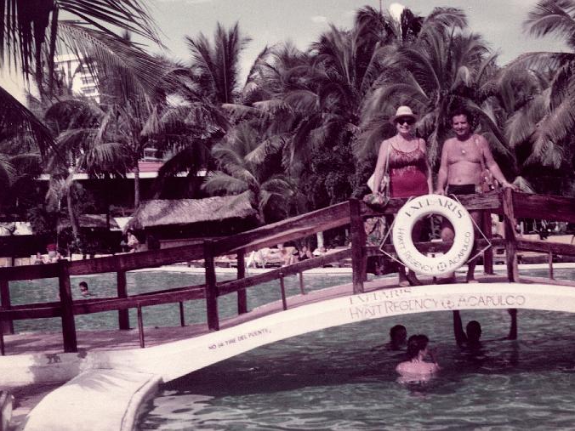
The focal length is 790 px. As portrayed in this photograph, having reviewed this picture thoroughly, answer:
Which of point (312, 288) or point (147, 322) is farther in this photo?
point (312, 288)

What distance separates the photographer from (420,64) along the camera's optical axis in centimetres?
2704

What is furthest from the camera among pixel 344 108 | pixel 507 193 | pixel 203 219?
pixel 203 219

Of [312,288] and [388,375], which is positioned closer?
[388,375]

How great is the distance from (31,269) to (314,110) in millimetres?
23228

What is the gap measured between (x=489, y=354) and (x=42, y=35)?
736cm

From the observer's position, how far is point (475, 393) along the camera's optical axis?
9.06m

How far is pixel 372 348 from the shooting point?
12.0 m

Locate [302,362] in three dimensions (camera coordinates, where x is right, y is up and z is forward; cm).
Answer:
(21, -208, 1118)

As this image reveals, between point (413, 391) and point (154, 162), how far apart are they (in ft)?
129

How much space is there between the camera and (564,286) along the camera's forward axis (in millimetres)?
8776

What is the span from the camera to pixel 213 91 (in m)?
39.2

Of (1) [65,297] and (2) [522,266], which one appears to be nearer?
(1) [65,297]

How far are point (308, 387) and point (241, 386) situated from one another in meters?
0.83

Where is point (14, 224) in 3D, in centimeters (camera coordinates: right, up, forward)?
(-1515, -47, 4400)

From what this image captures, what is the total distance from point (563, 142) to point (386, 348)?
20789 mm

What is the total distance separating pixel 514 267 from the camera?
28.9 feet

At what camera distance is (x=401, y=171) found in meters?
8.88

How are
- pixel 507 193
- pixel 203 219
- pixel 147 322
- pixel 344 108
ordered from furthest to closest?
pixel 203 219
pixel 344 108
pixel 147 322
pixel 507 193

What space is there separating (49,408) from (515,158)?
2509 centimetres

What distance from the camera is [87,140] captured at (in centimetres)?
3820

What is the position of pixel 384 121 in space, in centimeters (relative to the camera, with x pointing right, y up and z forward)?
(332, 322, 2692)

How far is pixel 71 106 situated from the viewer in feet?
113
